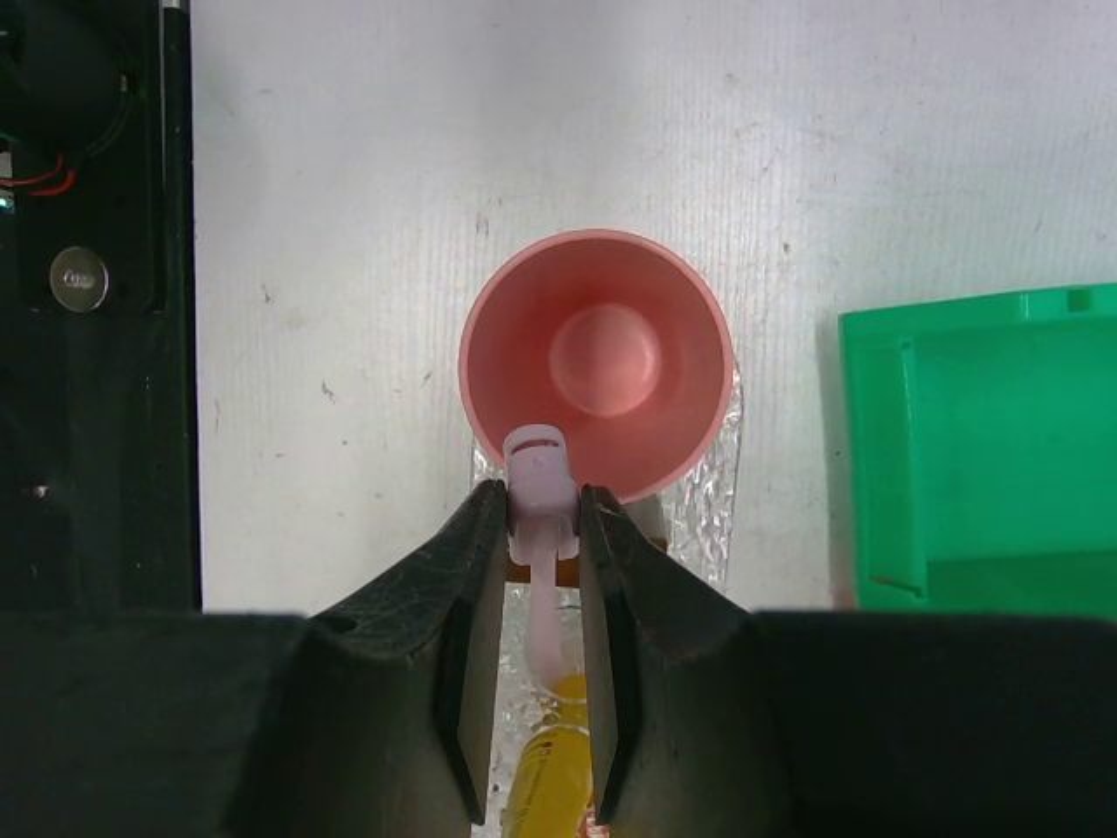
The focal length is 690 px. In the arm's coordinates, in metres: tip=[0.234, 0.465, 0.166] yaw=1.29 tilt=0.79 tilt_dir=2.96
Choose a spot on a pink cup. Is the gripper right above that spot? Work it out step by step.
Pink cup: pixel (596, 339)
Going straight down, the gripper lands at: (541, 503)
Error right in the picture ≈ 0.006 m
Error up in the picture ≈ 0.040 m
Picture right, in the arm's axes = (cos(yaw), sin(yaw)) = (cos(1.29), sin(1.29)) = (0.277, 0.961)
Picture up, in the arm's axes = (-sin(yaw), cos(yaw)) = (-0.961, 0.277)
Move = error right × picture right + error up × picture up = 0.006 × (0.277, 0.961) + 0.040 × (-0.961, 0.277) = (-0.037, 0.017) m
Goal = tip + move = (0.234, 0.465) + (-0.037, 0.017) = (0.197, 0.482) m
Distance to move = √((-0.037)² + 0.017²) = 0.041 m
Lined up (within 0.02 m)? 0.041 ≥ 0.02, so no
